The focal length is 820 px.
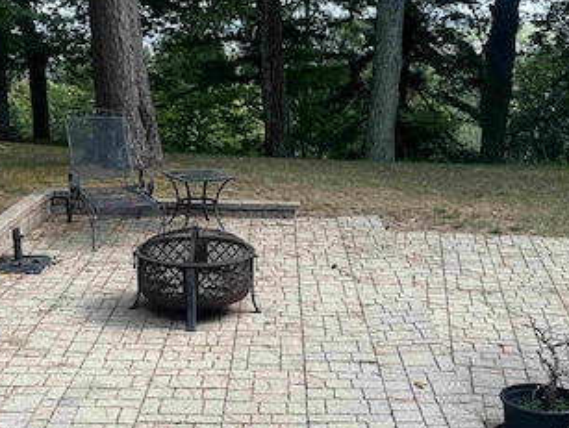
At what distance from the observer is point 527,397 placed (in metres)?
4.39

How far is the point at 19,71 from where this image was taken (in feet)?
72.6

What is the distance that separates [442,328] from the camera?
5889 millimetres

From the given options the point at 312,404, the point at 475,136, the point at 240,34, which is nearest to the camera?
the point at 312,404

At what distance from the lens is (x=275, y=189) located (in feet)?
36.2

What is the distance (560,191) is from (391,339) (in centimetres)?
693

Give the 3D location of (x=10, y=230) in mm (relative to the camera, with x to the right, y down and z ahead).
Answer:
(-2641, 162, 7856)

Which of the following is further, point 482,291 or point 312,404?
point 482,291

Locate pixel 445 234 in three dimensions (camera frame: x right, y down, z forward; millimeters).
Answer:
(1678, 224, 8692)

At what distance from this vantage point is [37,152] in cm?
1399

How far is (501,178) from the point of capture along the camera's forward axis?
13.2 m

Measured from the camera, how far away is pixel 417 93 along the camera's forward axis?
22.6 metres

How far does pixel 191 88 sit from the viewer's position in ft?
71.3

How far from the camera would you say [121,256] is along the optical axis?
7.73 metres

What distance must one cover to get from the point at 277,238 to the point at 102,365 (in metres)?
3.81

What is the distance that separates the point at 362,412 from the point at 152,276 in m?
2.11

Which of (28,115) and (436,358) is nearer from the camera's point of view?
(436,358)

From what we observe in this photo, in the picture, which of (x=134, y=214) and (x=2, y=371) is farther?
(x=134, y=214)

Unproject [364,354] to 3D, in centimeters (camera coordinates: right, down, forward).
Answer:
(52, 92, 530)

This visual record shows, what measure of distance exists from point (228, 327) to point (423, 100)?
17.6 metres

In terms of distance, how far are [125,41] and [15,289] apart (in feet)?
18.4

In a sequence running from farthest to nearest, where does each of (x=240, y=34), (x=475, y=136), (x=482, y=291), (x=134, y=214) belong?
(x=475, y=136) → (x=240, y=34) → (x=134, y=214) → (x=482, y=291)

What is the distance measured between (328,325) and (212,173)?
347 centimetres
